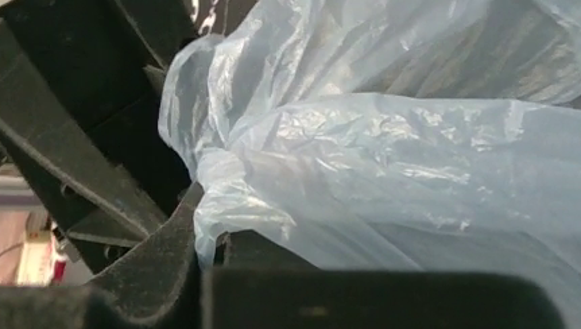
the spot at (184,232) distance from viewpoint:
10 cm
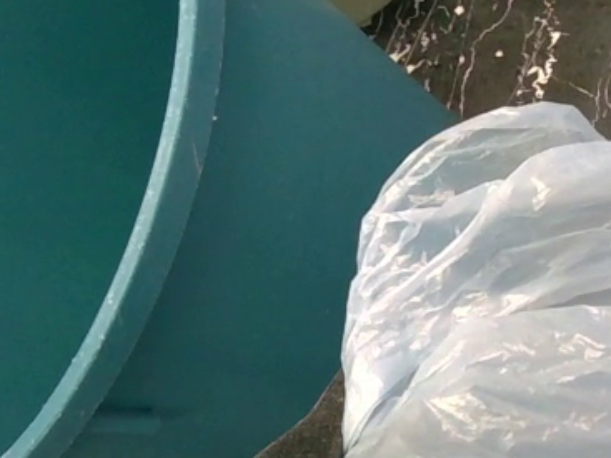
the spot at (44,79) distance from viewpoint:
36 cm
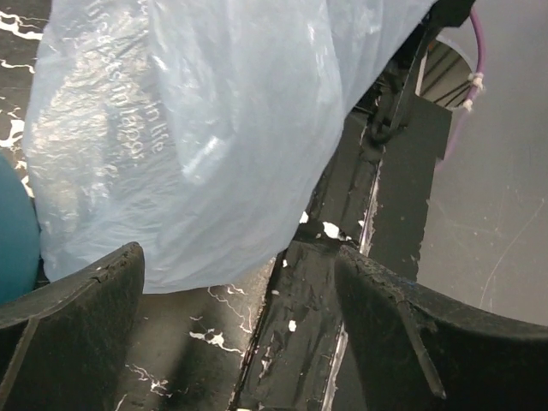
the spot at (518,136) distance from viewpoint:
42 cm
